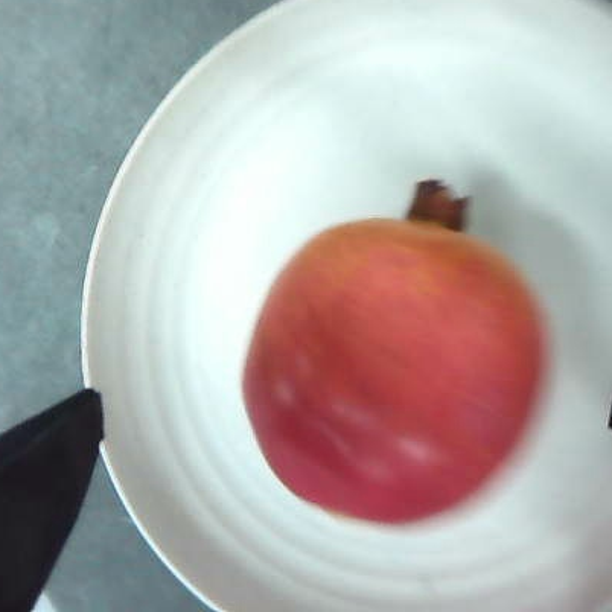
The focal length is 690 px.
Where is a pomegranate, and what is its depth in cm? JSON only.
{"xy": [396, 357], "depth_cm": 14.5}
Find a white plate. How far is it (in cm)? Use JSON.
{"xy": [494, 79], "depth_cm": 21.6}
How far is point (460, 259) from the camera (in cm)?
15.5
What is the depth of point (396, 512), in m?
0.149
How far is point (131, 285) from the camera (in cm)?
23.2
